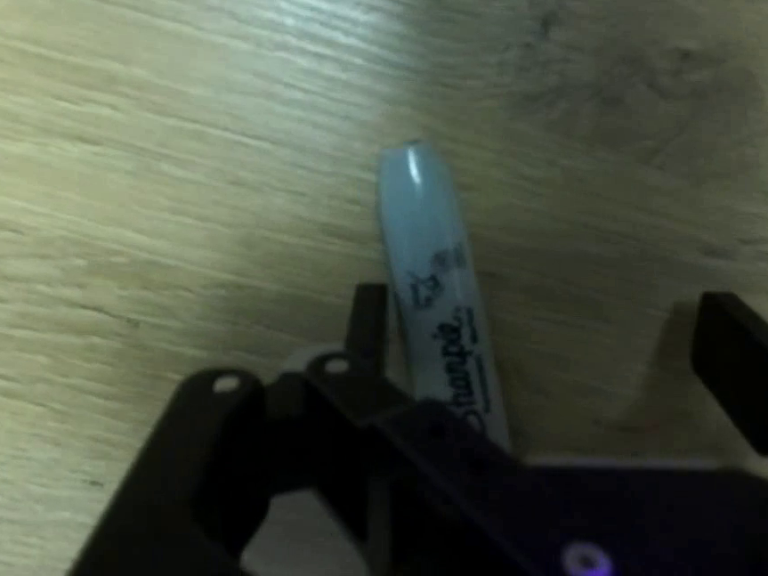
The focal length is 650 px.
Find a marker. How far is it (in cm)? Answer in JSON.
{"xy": [421, 218], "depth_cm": 15.3}
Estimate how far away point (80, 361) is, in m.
0.165
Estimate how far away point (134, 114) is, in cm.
15.7
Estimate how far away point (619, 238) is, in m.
0.171
